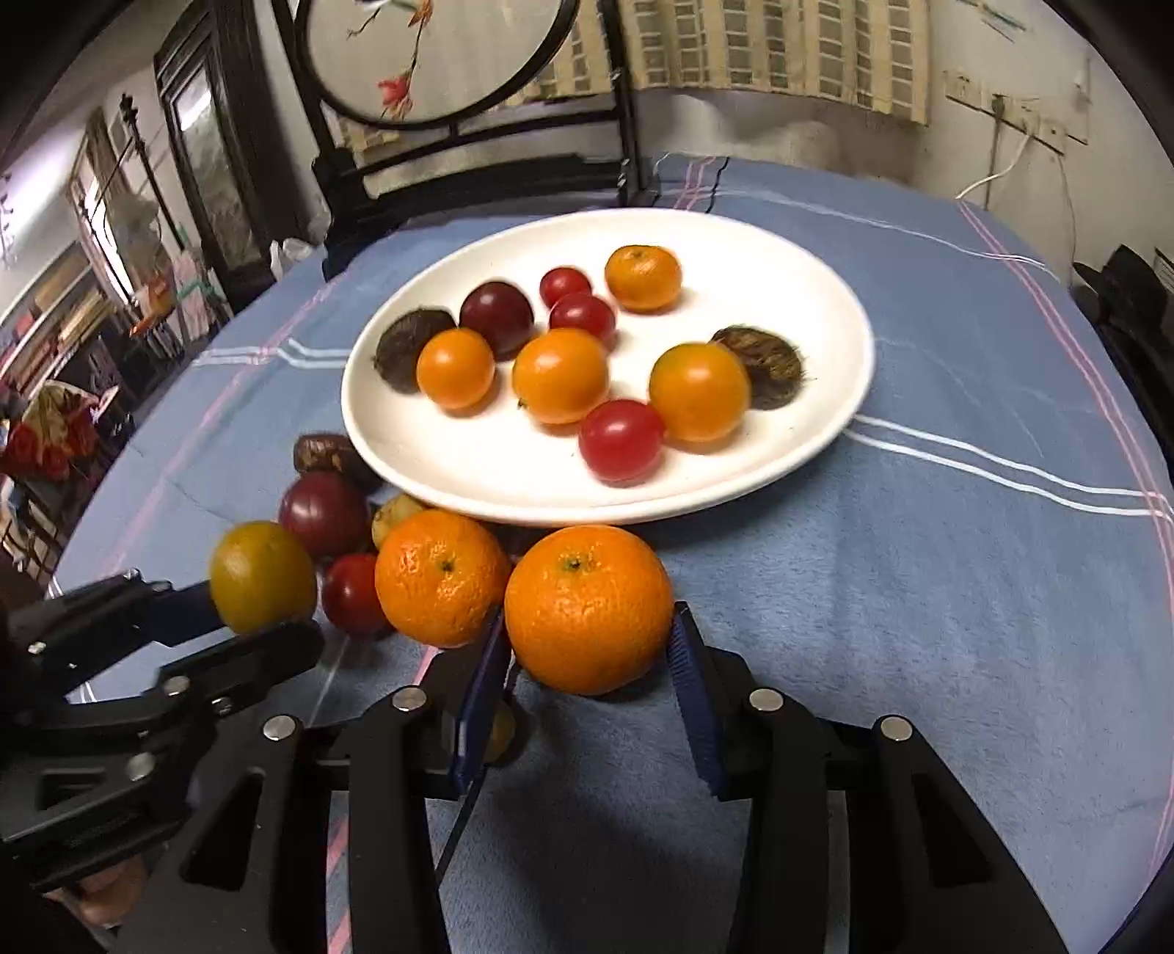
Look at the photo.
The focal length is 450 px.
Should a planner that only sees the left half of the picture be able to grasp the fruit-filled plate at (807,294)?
no
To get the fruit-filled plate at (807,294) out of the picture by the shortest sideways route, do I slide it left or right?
right
